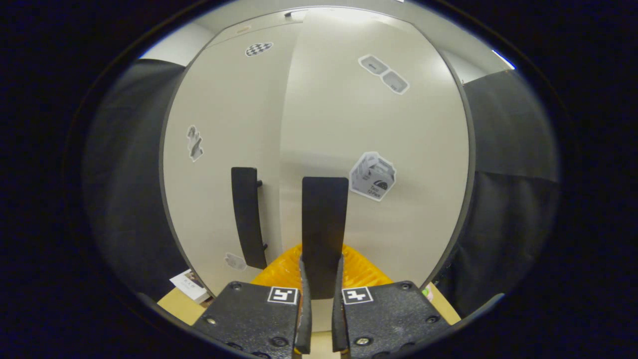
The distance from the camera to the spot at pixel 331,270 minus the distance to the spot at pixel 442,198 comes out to -2.5 centimeters.
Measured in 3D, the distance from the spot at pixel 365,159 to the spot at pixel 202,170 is 23.3 centimeters.
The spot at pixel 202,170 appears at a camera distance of 20.0 centimeters.
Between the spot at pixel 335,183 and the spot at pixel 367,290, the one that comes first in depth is the spot at pixel 367,290.
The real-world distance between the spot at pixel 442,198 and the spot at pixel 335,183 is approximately 13.5 centimeters.
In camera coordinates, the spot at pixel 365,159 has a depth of 14.0 centimeters.
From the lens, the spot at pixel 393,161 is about 14.0 centimeters away.
